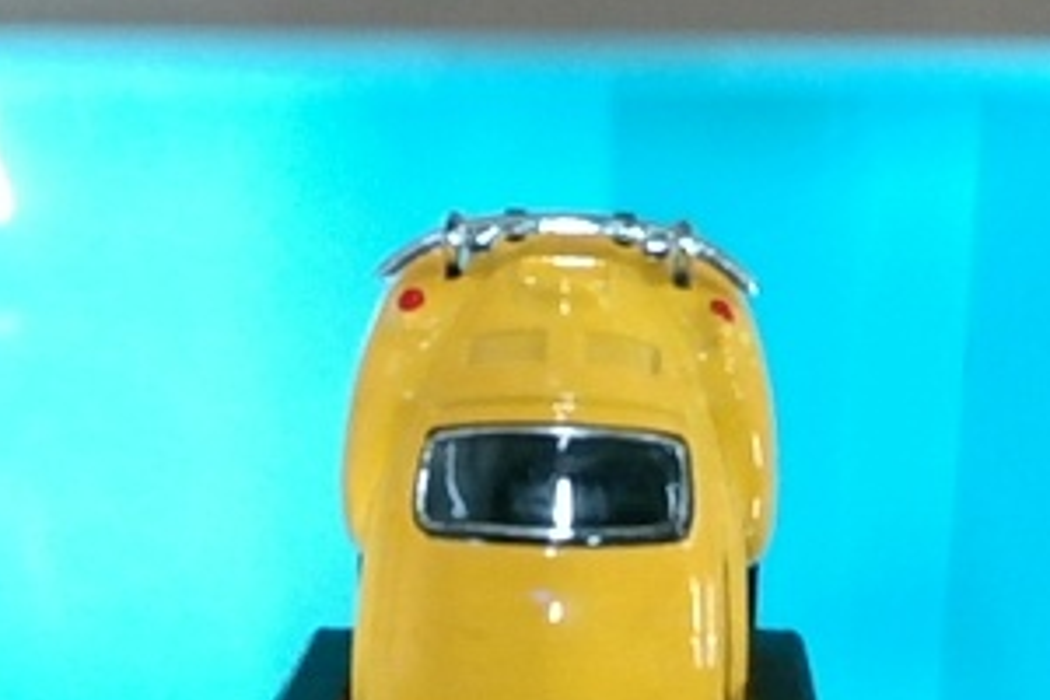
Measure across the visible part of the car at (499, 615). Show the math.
Physical size ≈ 3.8 cm
Edges: (360, 614), (752, 619)
Size in the image = √((752 - 360)² + (619 - 614)²) = 392 px
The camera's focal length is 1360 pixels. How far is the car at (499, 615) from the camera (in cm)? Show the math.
Depth = focal length × physical size / size in the image = 1360 × 3.8 / 392 = 13.2 cm
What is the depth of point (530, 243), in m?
0.147
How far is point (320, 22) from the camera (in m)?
0.308
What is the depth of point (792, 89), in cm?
34.1
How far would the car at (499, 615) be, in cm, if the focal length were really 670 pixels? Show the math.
Depth = focal length × physical size / size in the image = 670 × 3.8 / 392 = 6.5 cm
